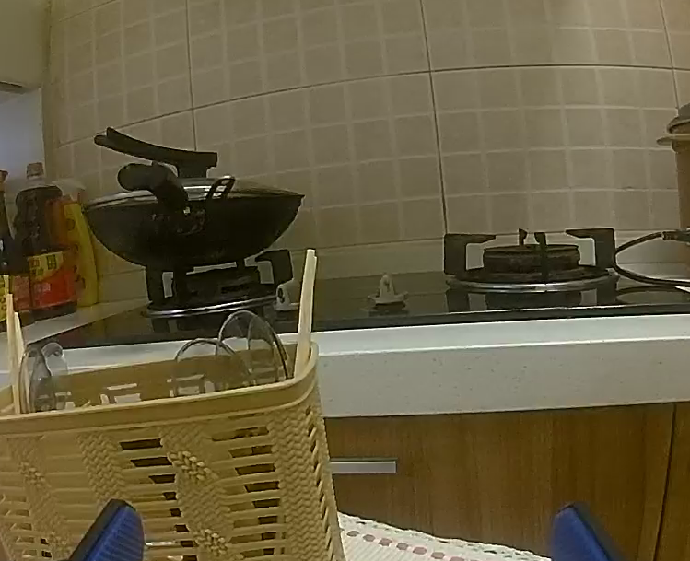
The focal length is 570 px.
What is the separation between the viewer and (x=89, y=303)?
3.536 ft

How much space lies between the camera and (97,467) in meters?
0.223

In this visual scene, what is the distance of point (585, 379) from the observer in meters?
0.382

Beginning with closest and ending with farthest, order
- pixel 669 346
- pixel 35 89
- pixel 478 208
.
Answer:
pixel 669 346
pixel 478 208
pixel 35 89

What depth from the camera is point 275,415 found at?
0.219 m

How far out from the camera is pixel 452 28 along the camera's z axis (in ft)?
3.074

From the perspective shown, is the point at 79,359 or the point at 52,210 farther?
the point at 52,210

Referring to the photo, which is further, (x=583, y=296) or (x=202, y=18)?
(x=202, y=18)

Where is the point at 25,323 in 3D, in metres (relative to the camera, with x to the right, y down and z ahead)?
(-0.551, 0.058, 0.868)

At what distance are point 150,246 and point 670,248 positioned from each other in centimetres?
80.6

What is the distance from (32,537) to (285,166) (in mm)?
857

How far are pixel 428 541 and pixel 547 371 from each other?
149mm

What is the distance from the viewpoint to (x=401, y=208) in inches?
39.05

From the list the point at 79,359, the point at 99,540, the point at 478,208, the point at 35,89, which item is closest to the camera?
the point at 99,540

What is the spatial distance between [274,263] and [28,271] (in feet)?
1.545

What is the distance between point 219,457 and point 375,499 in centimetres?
25.5

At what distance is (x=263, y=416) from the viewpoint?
0.717ft

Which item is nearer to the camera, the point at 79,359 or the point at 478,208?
the point at 79,359

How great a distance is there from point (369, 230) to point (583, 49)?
20.32 inches

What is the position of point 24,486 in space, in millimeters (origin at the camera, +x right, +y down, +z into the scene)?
(-155, 94, 228)

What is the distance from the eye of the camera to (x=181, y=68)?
1.039 metres

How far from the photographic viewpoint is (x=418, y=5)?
943 mm

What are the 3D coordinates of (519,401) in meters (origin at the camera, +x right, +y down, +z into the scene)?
(0.127, 0.086, 0.394)
